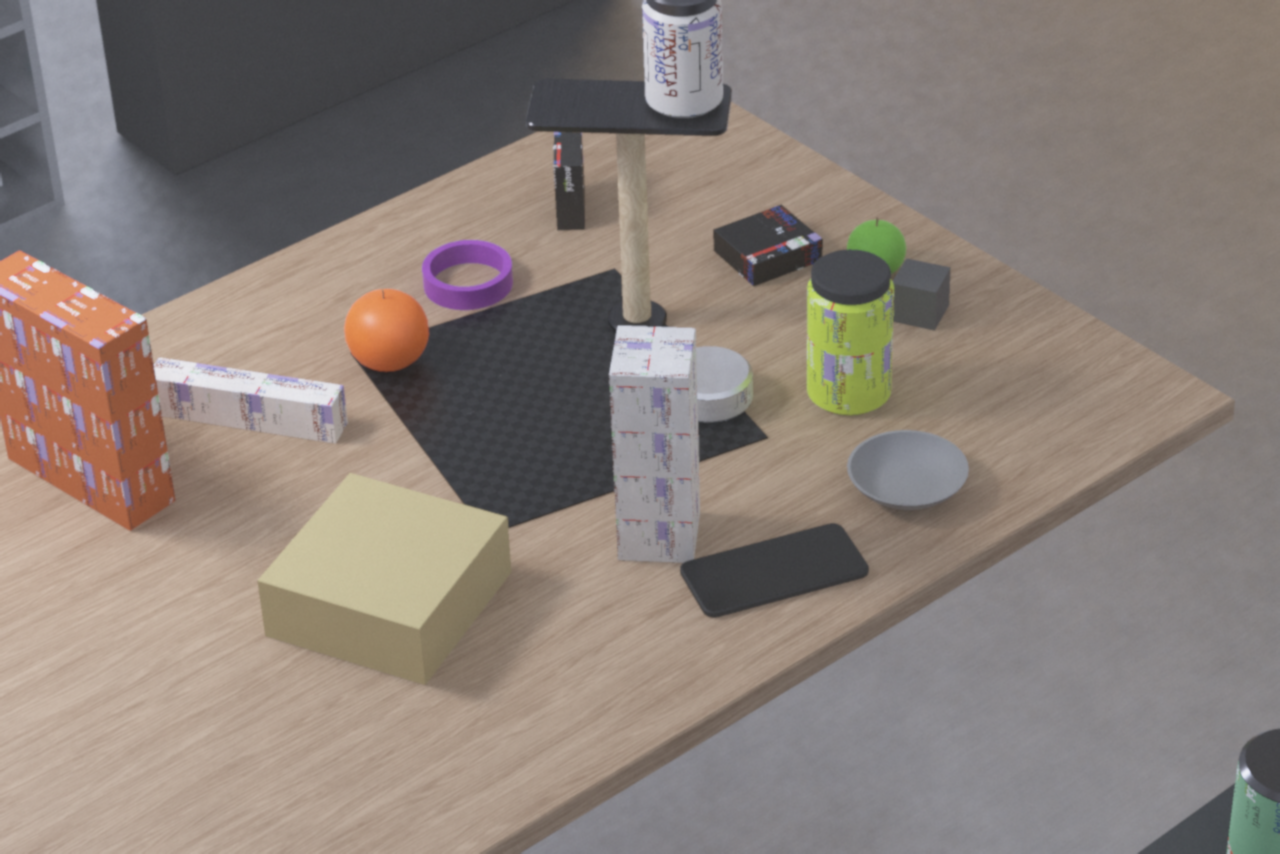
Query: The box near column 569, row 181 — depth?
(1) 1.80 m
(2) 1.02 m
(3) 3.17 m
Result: (3) 3.17 m
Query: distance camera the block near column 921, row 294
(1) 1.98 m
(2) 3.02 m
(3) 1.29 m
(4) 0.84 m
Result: (2) 3.02 m
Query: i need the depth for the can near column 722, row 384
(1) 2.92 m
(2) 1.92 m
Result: (1) 2.92 m
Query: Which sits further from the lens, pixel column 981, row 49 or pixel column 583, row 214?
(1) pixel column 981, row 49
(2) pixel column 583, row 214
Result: (1) pixel column 981, row 49
